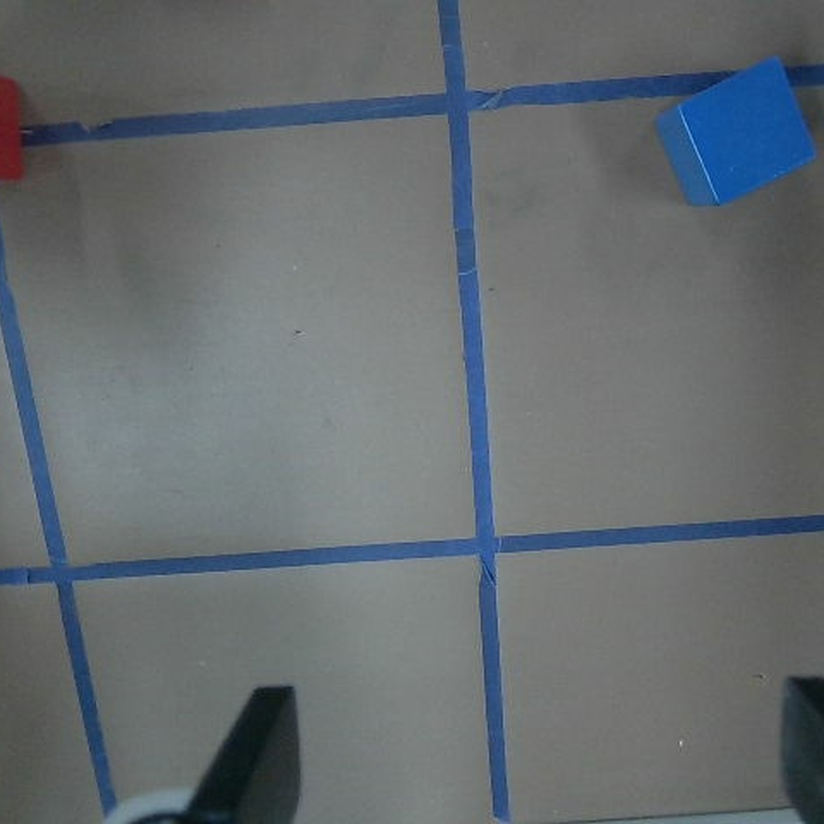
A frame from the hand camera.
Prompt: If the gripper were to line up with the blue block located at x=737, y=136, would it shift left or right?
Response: right

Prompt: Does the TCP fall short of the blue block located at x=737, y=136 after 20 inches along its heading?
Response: nope

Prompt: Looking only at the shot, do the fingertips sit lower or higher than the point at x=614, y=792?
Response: higher

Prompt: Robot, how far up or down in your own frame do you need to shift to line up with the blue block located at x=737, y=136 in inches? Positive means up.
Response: 6.2

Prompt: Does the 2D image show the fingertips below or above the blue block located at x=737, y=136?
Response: below

